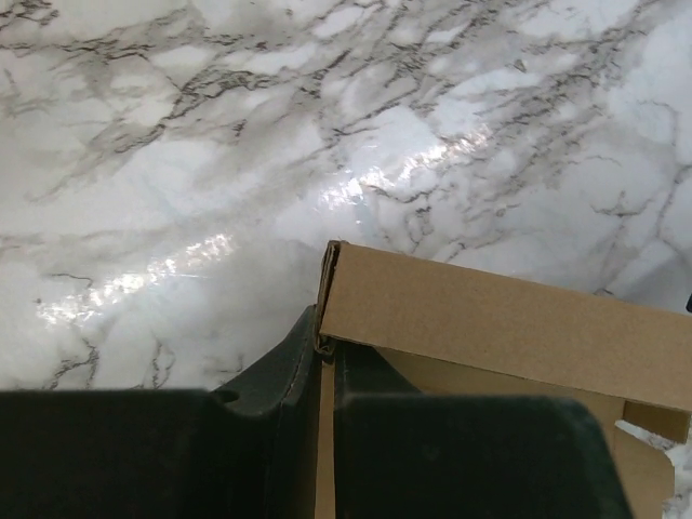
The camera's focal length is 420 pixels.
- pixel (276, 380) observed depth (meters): 0.083
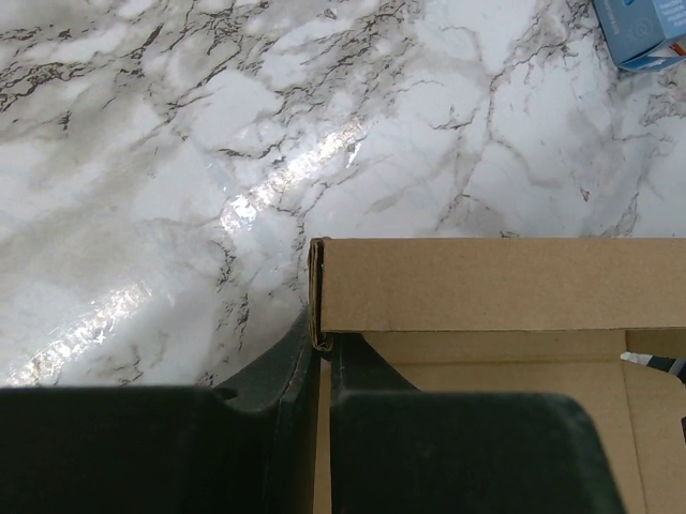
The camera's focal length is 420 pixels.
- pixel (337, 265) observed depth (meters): 0.099
